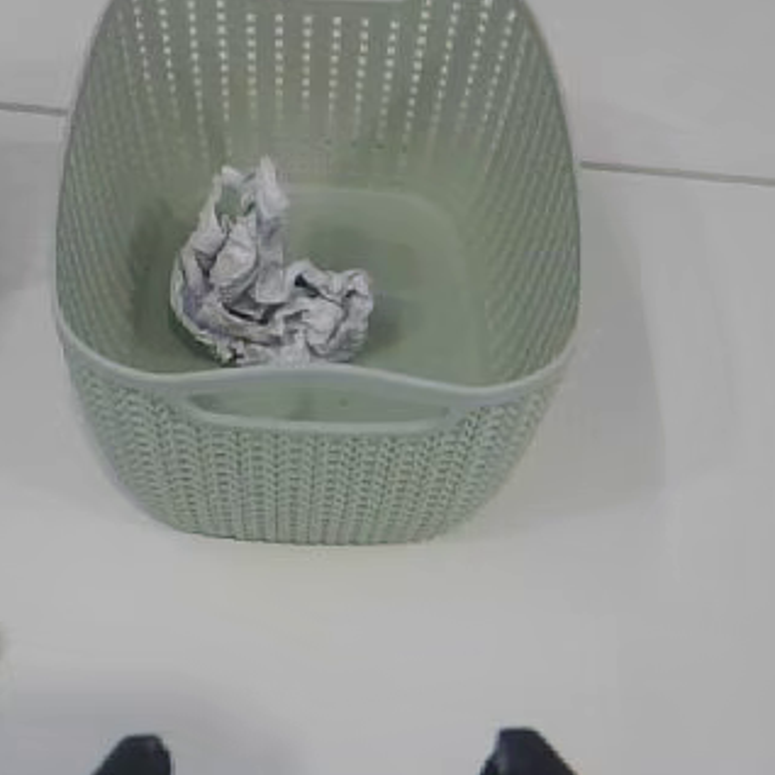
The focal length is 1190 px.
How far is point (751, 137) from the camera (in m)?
0.528
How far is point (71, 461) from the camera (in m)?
0.408
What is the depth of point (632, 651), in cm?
37.2
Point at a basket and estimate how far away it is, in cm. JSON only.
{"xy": [408, 118], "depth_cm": 47.2}
